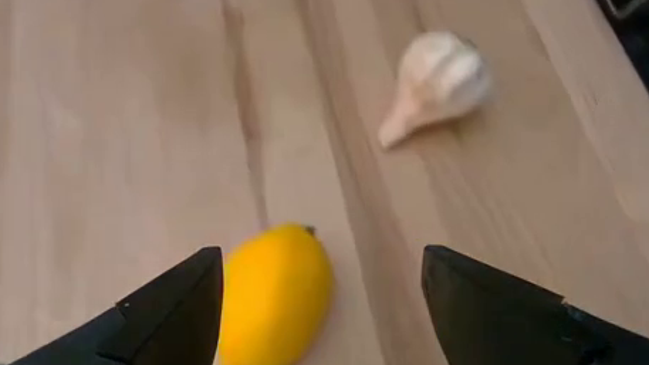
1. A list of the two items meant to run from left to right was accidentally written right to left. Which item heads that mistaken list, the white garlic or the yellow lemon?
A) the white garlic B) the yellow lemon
A
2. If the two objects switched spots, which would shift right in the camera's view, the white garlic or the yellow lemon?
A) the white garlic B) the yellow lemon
B
